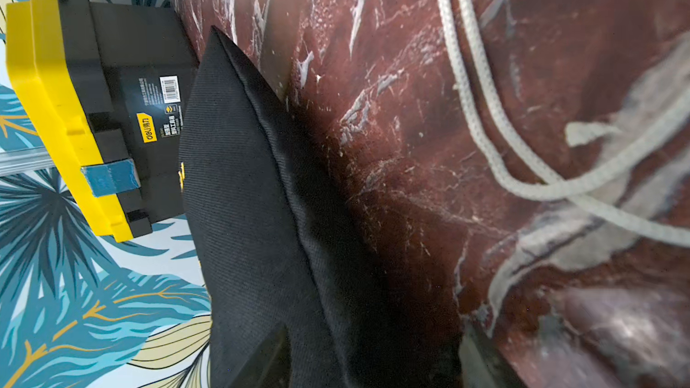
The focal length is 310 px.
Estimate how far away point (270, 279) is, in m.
0.14
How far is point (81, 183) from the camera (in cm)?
43.8
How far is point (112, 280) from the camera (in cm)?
64.9
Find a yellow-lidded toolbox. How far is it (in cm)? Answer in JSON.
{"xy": [102, 63], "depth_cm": 35.5}
